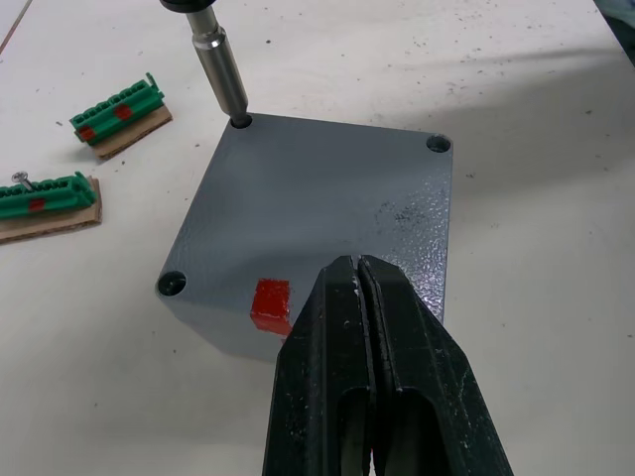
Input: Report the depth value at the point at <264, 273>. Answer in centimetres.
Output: It's about 11.0 cm away.
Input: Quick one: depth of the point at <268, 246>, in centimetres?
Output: 11.3 cm from the camera.
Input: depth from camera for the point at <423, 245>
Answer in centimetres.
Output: That's 10.9 cm.
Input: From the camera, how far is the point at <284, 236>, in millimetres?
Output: I'd estimate 114 mm.
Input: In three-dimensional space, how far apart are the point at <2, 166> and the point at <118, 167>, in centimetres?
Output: I'd say 6.8 cm.
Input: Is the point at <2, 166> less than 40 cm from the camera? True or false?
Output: True.
